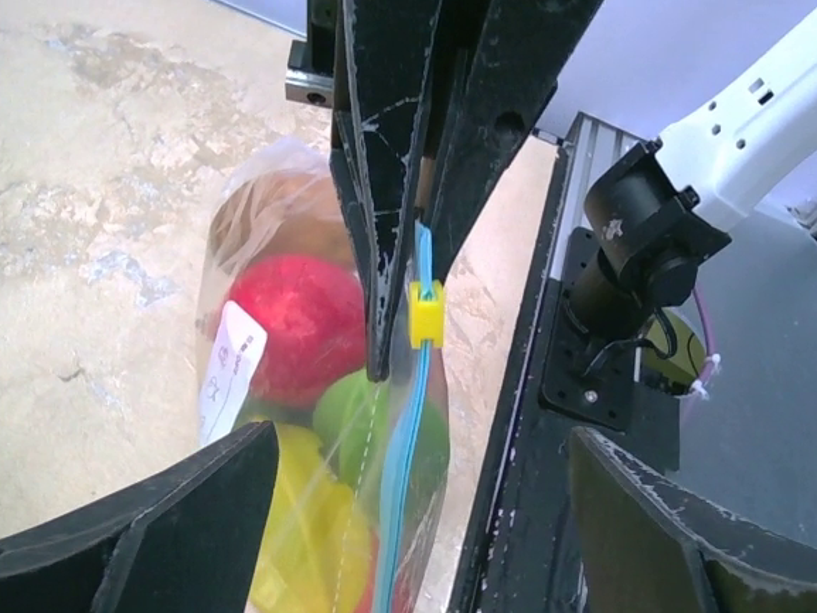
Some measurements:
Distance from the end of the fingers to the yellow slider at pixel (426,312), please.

0.033m

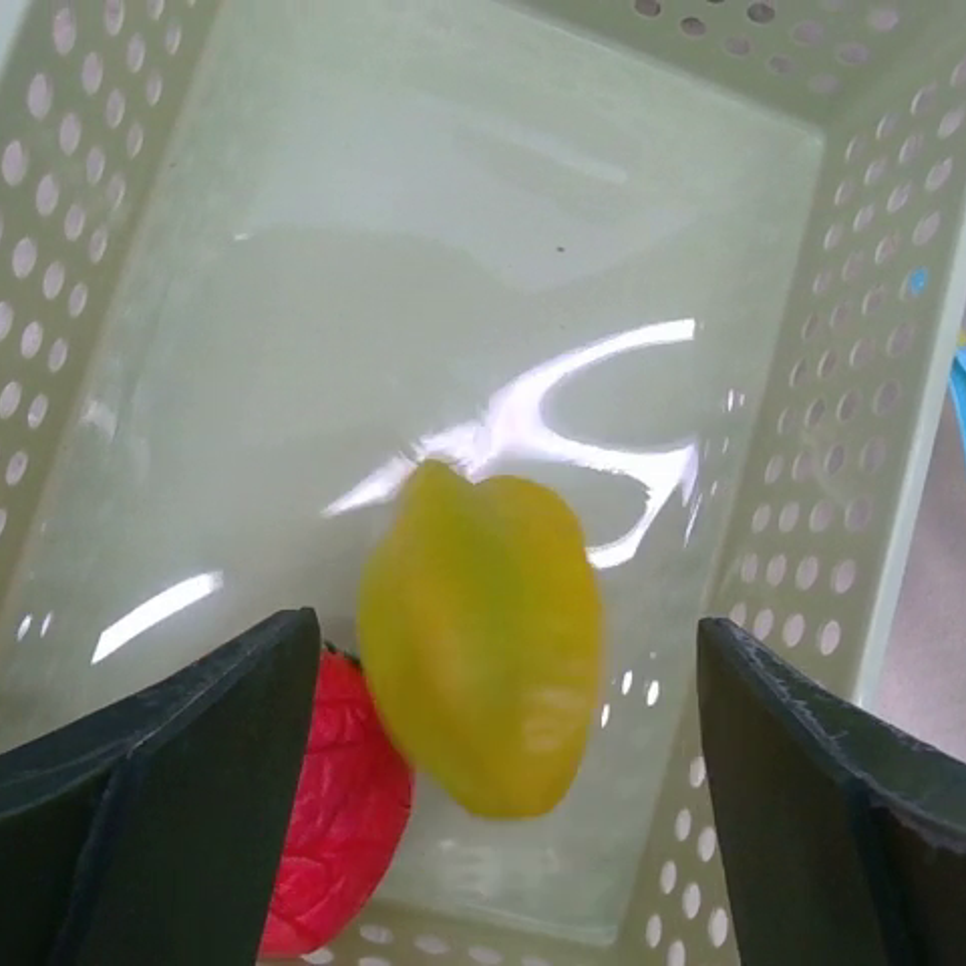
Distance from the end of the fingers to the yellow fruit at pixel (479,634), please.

0.017m

